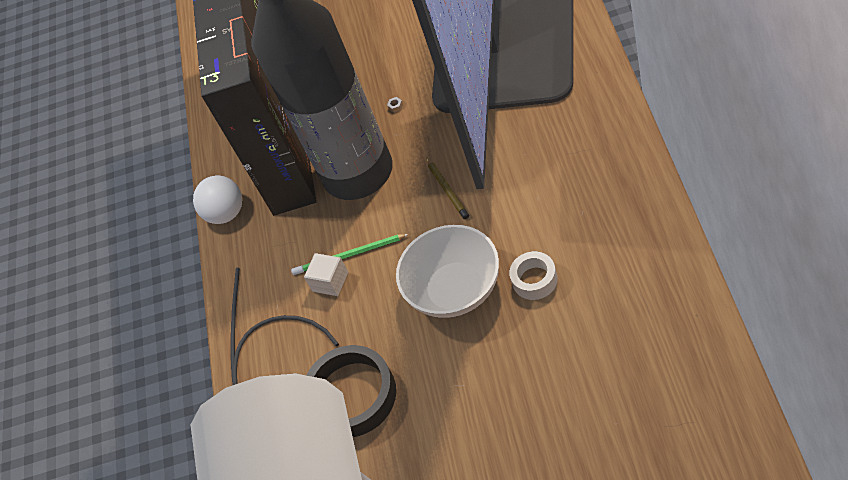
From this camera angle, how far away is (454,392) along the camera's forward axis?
1.157 m

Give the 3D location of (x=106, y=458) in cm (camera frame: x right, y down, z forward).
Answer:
(-59.9, 41.2, 215.9)

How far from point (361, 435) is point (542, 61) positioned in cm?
50.5

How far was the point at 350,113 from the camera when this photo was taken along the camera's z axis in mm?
1228

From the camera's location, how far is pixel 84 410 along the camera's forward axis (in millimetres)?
2234

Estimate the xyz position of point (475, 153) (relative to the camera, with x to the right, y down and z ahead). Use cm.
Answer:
(5.2, -8.7, 115.0)

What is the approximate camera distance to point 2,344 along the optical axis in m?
2.378

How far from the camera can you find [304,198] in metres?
1.330

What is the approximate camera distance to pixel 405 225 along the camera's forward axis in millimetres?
1291

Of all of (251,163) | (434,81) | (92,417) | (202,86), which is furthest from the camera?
(92,417)

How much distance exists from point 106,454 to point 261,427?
65.49 inches

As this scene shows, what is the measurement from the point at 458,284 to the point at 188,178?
1.418 meters

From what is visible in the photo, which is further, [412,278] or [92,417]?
[92,417]

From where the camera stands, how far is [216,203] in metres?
1.315

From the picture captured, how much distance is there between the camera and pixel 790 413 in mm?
1827

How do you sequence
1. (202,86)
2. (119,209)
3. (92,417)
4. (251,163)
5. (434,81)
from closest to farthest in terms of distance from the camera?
(202,86), (251,163), (434,81), (92,417), (119,209)

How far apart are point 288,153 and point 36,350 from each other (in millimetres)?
1300

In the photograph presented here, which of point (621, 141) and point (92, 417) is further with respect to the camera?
point (92, 417)

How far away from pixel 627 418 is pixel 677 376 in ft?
0.213

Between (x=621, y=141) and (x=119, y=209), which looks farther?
(x=119, y=209)

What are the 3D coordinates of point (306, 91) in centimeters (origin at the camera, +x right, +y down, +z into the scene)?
(-12.1, -15.3, 117.8)

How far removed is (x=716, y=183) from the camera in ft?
6.063

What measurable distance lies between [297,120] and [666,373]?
0.465 metres
